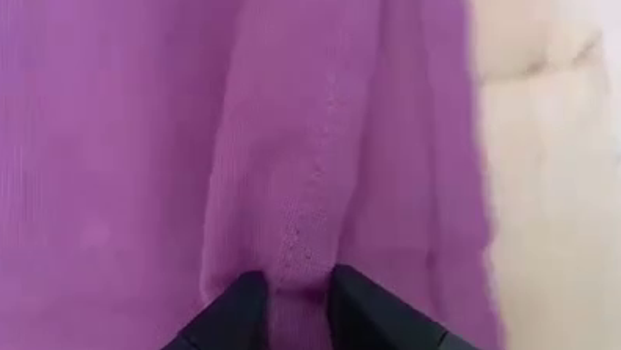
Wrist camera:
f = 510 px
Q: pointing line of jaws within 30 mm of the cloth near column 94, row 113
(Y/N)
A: N.
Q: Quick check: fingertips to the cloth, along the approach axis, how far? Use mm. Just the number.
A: 31
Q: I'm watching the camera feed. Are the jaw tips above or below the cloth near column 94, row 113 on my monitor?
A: Below.
